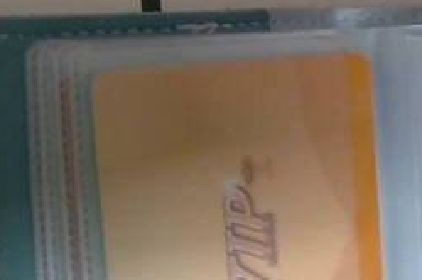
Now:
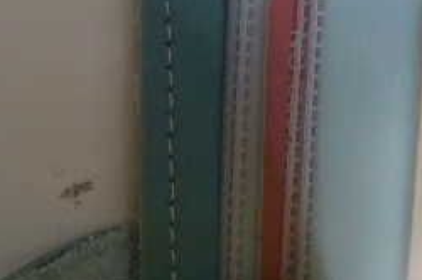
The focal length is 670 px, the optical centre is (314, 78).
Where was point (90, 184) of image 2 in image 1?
out of view
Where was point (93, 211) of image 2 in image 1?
out of view
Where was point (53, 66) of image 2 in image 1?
out of view
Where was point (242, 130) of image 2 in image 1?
[45, 184]
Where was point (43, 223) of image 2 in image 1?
out of view
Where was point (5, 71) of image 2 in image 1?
out of view
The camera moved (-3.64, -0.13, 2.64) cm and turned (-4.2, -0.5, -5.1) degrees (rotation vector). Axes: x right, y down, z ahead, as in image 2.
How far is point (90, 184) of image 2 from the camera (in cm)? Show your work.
In image 1: out of view, so can't triangulate
Depth: about 8.6 cm
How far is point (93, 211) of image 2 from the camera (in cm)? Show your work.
In image 1: out of view, so can't triangulate
Depth: about 8.7 cm
